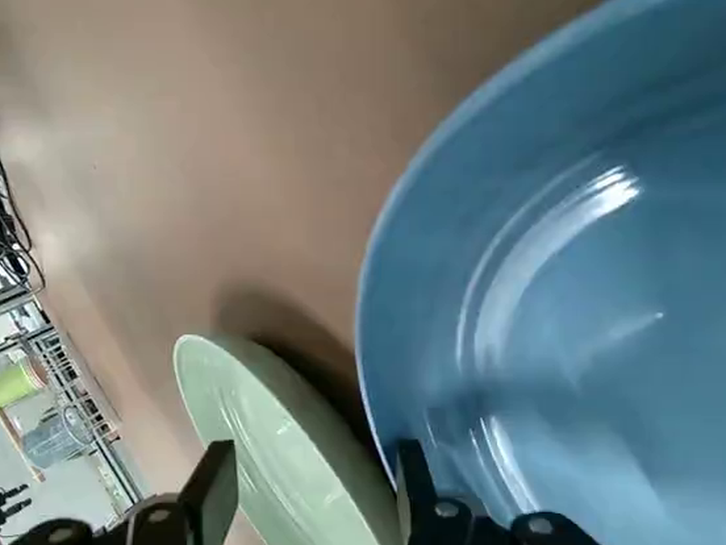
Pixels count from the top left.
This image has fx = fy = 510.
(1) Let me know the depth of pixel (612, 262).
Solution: About 9.9 centimeters.
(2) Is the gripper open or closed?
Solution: The gripper is open, with a gap between its two fingers.
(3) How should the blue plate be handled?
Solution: Grip the rim gently and keep it level.
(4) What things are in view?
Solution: A blue plate, a pale green plate, black gripper fingers, a brownish surface, dark cables, a metal rack and some containers are in view.
